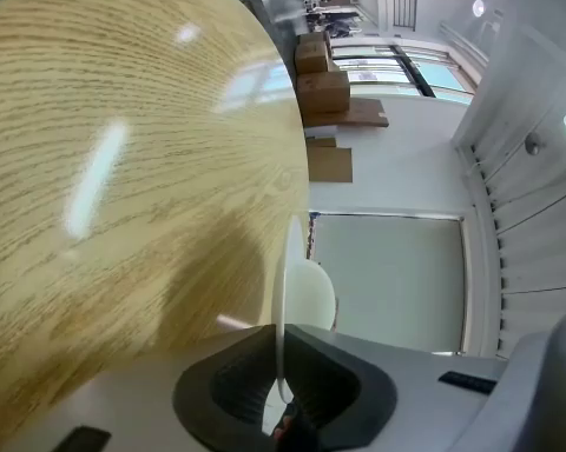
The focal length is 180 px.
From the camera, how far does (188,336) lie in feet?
0.31

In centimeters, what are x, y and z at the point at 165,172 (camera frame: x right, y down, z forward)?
(-5.9, -2.8, 7.9)

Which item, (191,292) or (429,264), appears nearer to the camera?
(191,292)

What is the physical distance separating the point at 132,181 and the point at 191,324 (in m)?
0.09

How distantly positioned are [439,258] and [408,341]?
3.482 ft

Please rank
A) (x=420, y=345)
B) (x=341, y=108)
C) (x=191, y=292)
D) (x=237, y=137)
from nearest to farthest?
(x=191, y=292) < (x=237, y=137) < (x=420, y=345) < (x=341, y=108)

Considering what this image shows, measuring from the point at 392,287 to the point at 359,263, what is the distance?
1.600 ft

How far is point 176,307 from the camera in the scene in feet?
0.29

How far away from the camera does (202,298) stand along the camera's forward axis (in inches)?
4.39

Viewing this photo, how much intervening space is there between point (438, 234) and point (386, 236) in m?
0.70

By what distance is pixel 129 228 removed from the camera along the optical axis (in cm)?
6.2

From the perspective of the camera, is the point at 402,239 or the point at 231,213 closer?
the point at 231,213

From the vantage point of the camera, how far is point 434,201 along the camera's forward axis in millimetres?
1838

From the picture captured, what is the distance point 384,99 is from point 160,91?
3694 mm

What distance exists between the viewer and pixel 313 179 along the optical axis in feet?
7.55

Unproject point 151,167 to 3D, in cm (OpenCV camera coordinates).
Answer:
(-6.1, -2.8, 7.1)

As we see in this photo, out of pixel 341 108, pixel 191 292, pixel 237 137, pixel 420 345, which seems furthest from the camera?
pixel 341 108

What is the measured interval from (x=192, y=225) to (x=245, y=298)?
106mm

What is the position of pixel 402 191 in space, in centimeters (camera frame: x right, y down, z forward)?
(149.0, -45.3, 199.0)

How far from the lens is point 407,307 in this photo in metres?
1.69

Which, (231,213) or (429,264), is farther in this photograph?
(429,264)

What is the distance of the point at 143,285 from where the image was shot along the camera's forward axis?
6.8cm

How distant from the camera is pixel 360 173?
2210 mm
